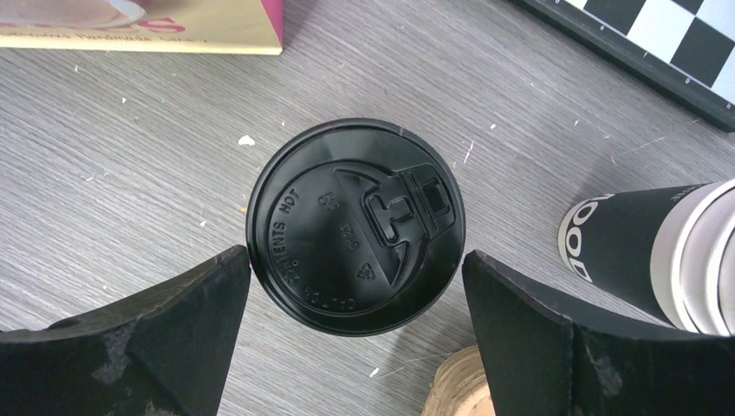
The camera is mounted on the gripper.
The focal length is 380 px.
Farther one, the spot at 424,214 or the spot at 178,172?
The spot at 178,172 is deeper.
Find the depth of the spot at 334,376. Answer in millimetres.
Estimated at 266 mm.
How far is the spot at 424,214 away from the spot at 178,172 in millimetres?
About 184 mm.
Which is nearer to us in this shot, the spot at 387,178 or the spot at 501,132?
Going with the spot at 387,178.
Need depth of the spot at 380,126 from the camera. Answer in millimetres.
About 137 mm from the camera.
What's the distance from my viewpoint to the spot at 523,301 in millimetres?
It's roughly 94 mm from the lens.
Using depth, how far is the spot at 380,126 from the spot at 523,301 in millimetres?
Looks like 77 mm.
